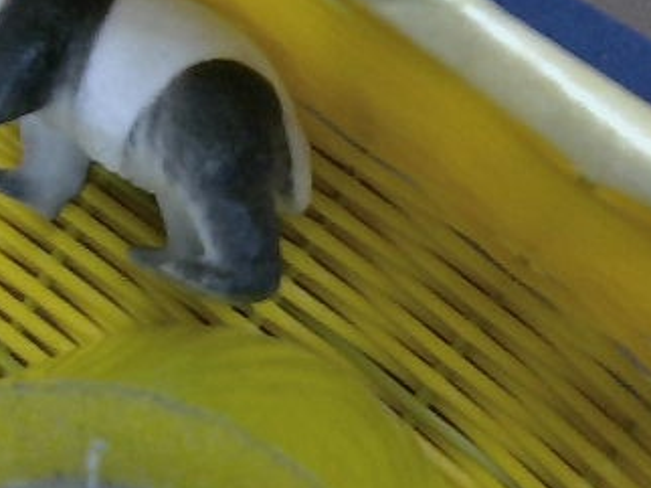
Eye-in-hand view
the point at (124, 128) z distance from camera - 0.15 m
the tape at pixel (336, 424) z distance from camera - 0.15 m
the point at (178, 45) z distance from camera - 0.15 m
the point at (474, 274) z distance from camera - 0.17 m
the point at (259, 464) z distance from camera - 0.13 m
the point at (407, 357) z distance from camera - 0.18 m
